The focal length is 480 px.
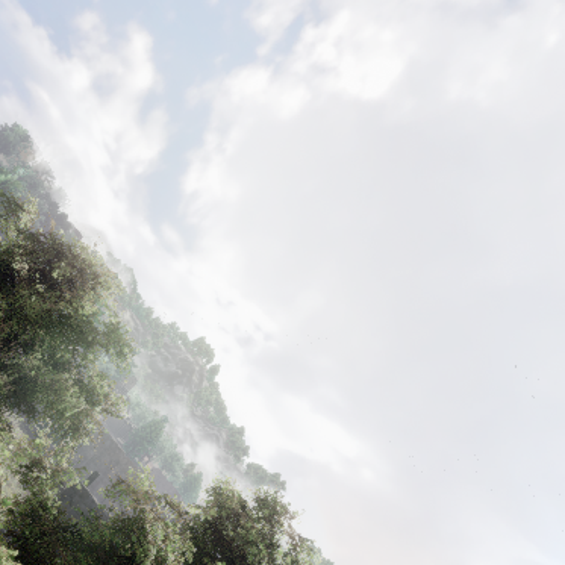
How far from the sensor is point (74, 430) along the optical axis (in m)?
10.5

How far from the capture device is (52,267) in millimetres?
11381

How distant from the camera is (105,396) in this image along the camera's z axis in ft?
42.6

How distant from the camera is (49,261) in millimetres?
11357

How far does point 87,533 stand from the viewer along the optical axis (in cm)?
594

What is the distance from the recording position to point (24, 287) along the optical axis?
10.2 m

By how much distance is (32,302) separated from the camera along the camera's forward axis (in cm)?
1061

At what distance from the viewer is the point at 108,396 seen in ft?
42.7

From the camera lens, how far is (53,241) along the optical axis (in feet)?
36.1
